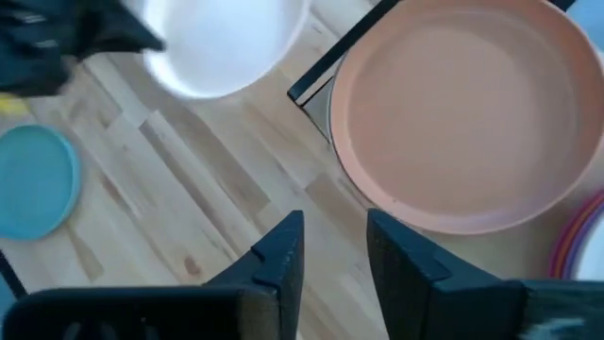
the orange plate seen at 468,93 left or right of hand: right
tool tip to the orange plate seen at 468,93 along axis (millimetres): 160
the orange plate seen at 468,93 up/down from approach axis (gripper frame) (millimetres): up: 27
